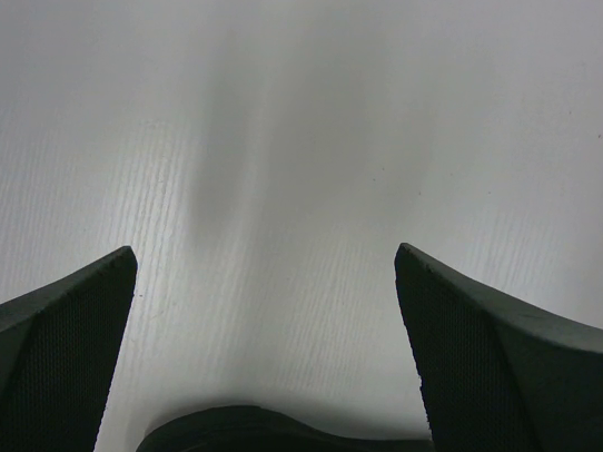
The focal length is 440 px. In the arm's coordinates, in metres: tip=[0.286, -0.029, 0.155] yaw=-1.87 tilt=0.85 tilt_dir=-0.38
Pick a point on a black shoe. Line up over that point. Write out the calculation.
Black shoe: at (234, 434)
Going straight down, the gripper lands at: (243, 220)
Gap right in the picture ≈ -0.008 m
Gap up in the picture ≈ -0.136 m
Picture right, in the arm's axes = (cos(yaw), sin(yaw)) = (cos(-1.87), sin(-1.87)) = (-0.295, -0.956)
Picture up, in the arm's axes = (-sin(yaw), cos(yaw)) = (0.956, -0.295)
Move = gap right × picture right + gap up × picture up = -0.008 × (-0.295, -0.956) + (-0.136) × (0.956, -0.295) = (-0.128, 0.048) m
Goal = tip + move = (0.286, -0.029) + (-0.128, 0.048) = (0.158, 0.019) m
Length of the move = √((-0.128)² + 0.048²) = 0.137 m
Already lined up (within 0.02 m)? 0.137 ≥ 0.02, so no
